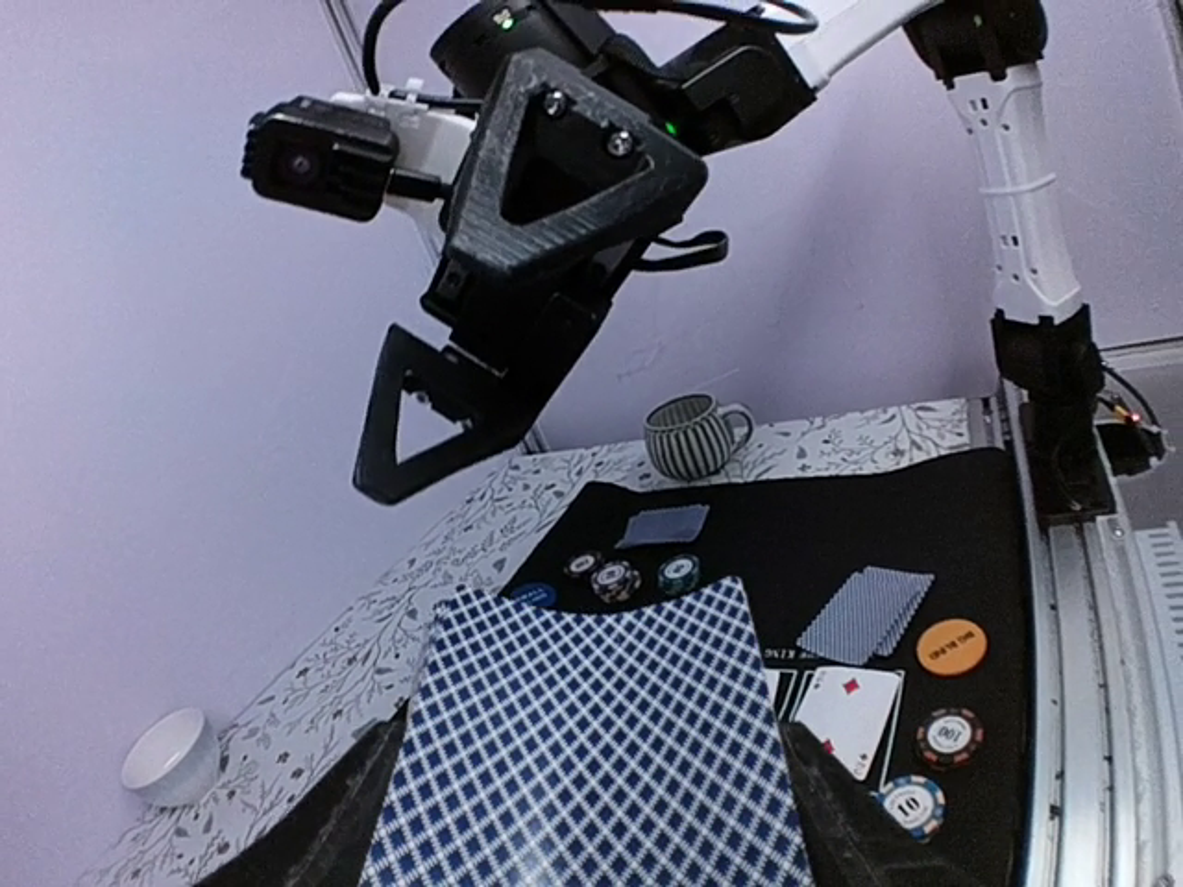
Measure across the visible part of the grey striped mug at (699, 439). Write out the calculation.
True size ≈ 10.0 cm
Edges: (699, 394), (699, 477)
Size in the image = 477 - 394 = 83 px
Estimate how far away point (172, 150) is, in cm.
60.4
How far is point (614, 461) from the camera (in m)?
0.86
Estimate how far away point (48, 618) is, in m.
0.46
